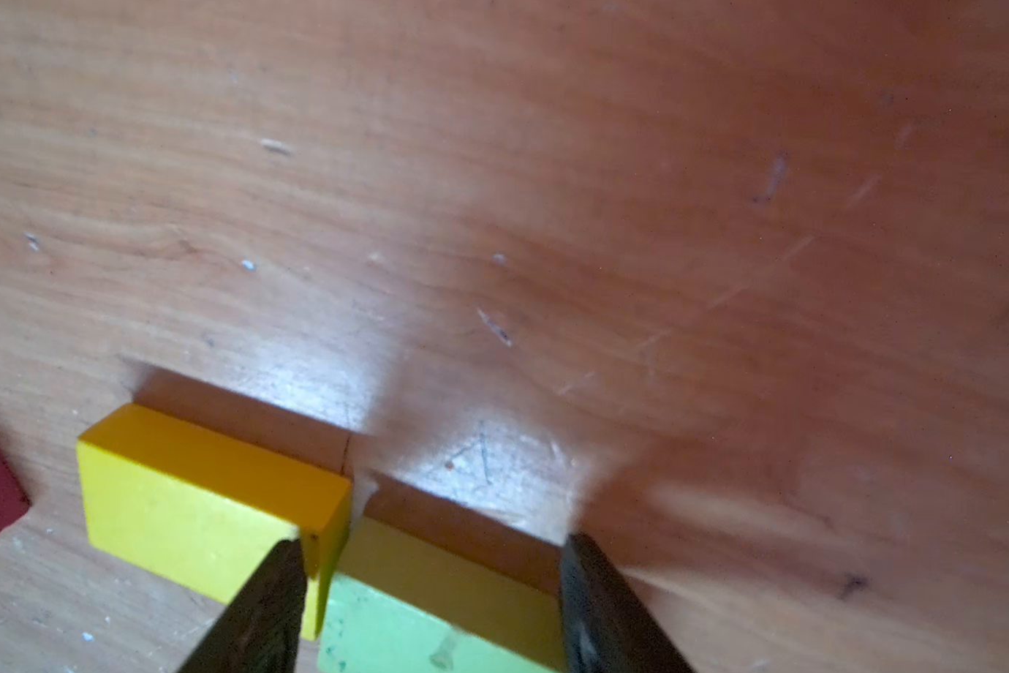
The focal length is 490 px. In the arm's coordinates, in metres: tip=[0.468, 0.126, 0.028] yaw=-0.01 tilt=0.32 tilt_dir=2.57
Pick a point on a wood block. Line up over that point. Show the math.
Wood block: pixel (193, 499)
Where the gripper would land: (452, 530)
Error right in the picture ≈ -0.051 m
Error up in the picture ≈ 0.007 m
Picture right, in the arm's axes = (cos(yaw), sin(yaw)) = (cos(-0.01), sin(-0.01)) = (1.000, -0.010)
Picture up, in the arm's axes = (-sin(yaw), cos(yaw)) = (0.010, 1.000)
Move = error right · picture right + error up · picture up = -0.051 · (1.000, -0.010) + 0.007 · (0.010, 1.000) = (-0.051, 0.008) m
Target = tip + move = (0.468, 0.126) + (-0.051, 0.008) = (0.417, 0.134) m
Distance to move = √((-0.051)² + 0.008²) = 0.052 m
Lined up before the move (within 0.02 m)? 0.052 ≥ 0.02, so no
